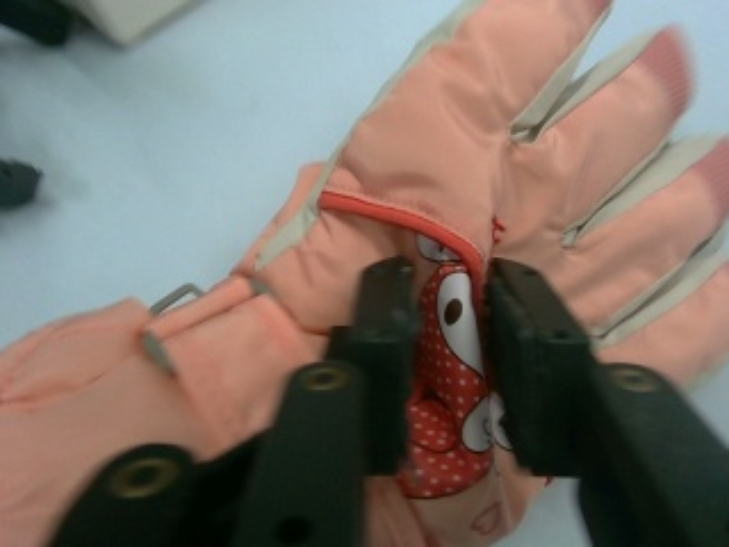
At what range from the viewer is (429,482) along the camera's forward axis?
0.097m

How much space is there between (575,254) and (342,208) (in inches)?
2.66

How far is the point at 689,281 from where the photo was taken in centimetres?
14.7

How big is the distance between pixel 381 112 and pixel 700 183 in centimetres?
10.3

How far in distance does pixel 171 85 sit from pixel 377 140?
0.177 metres

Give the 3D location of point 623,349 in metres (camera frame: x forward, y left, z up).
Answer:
(0.134, -0.073, -0.022)

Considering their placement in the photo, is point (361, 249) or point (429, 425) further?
point (361, 249)

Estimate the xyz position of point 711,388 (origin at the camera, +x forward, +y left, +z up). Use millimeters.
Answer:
(164, -122, -41)

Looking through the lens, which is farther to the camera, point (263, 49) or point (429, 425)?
point (263, 49)

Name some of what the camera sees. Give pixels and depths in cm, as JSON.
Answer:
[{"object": "top glove", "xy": [459, 147], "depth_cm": 11.0}]

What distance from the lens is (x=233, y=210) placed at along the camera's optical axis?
0.216 meters

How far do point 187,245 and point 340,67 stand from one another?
0.115 meters

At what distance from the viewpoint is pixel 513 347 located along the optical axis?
3.20 inches

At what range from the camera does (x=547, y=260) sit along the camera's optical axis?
13.4 centimetres

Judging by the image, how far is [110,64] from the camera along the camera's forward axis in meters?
0.257

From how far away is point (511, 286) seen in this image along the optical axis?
0.305 ft

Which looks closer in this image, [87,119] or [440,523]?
[440,523]

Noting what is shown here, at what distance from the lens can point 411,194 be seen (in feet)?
0.368
